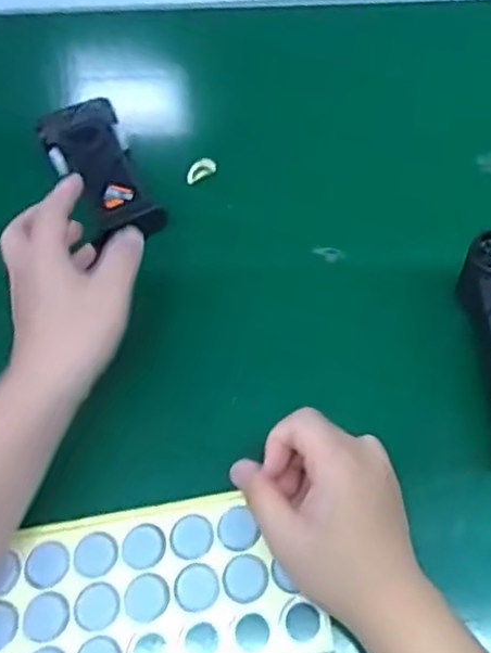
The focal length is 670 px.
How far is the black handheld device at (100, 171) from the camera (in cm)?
59.8
